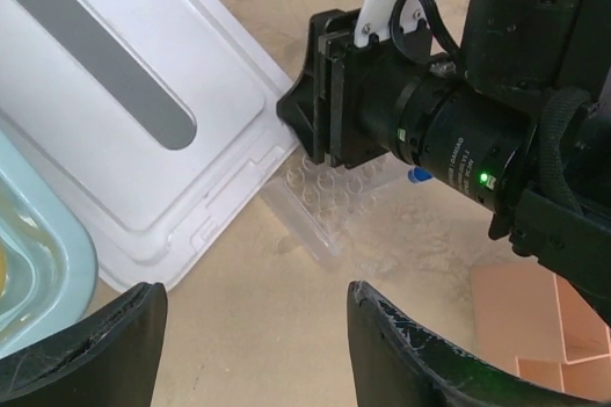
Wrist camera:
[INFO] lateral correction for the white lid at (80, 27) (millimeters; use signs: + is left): 130
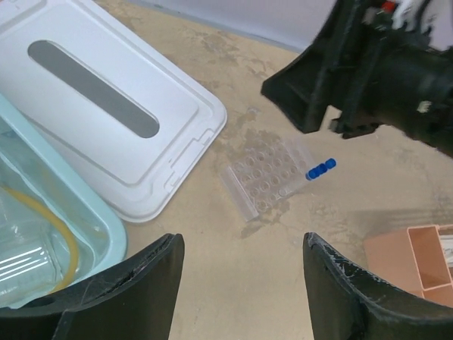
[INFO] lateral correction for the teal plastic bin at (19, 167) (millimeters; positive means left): 222
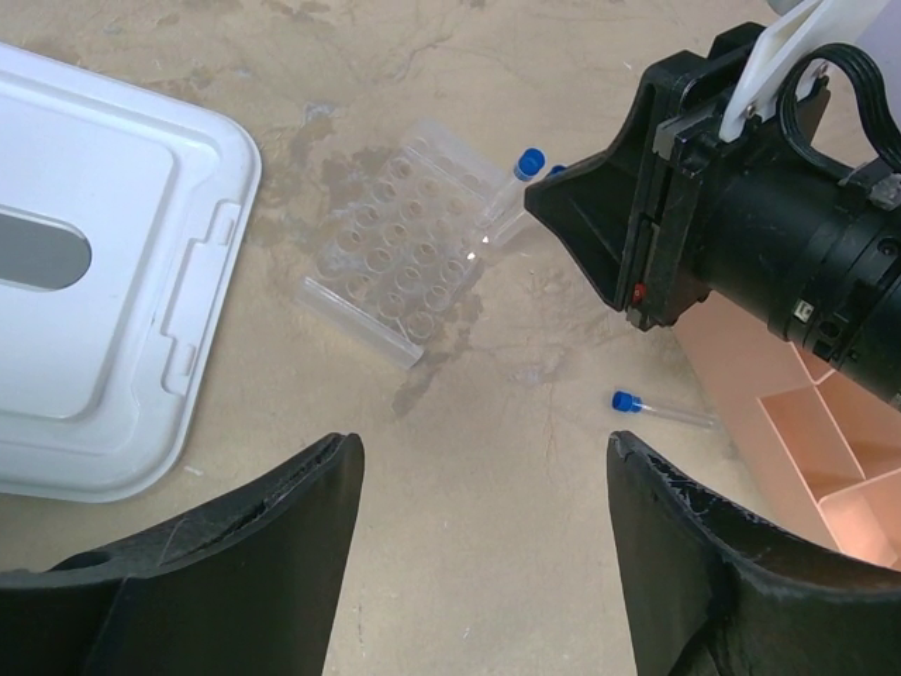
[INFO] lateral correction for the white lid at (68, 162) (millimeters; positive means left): 216
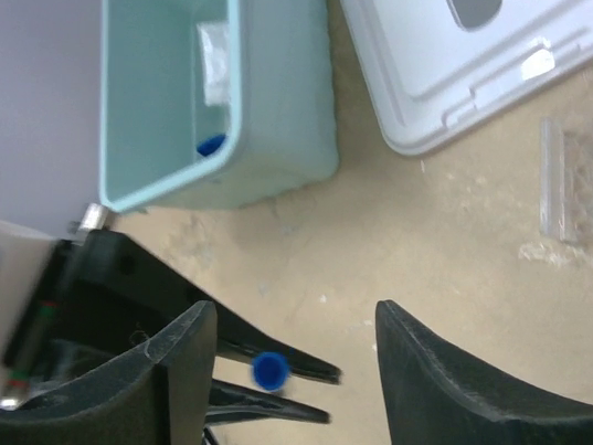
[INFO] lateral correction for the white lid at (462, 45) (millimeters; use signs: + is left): -125
